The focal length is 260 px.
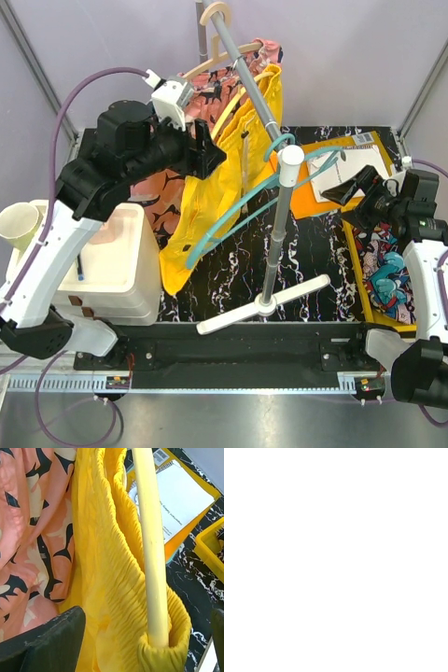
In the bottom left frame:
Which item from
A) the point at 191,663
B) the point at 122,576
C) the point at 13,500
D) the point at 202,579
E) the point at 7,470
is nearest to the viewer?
the point at 122,576

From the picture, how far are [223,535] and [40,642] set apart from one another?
688 mm

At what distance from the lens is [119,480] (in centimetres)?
22.6

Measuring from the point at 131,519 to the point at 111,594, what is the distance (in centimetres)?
5.8

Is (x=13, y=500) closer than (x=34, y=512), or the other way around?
(x=13, y=500)

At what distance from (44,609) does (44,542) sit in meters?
0.133

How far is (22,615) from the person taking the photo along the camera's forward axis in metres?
0.477

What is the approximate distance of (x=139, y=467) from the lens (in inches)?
5.39

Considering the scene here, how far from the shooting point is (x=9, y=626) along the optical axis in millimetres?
453

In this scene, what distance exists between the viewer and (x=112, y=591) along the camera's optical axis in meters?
0.187

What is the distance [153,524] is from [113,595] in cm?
7.3

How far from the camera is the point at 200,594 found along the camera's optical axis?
62.3cm

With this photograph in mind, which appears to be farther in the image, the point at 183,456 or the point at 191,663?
the point at 183,456

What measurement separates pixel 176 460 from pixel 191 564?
353 mm

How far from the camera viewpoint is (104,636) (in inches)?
7.76

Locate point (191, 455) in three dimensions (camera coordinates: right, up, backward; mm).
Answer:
(283, 374, -902)

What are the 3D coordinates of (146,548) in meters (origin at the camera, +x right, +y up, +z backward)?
(0.017, 0.005, -0.127)

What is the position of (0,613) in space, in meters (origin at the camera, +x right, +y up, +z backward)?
(-0.143, -0.071, -0.353)

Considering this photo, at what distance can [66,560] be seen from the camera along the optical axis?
1.744 ft

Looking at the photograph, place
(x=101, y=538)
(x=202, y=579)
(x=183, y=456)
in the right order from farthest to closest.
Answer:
1. (x=183, y=456)
2. (x=202, y=579)
3. (x=101, y=538)

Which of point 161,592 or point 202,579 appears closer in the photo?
point 161,592

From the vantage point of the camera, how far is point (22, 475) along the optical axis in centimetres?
32.4

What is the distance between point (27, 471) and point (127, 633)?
259mm
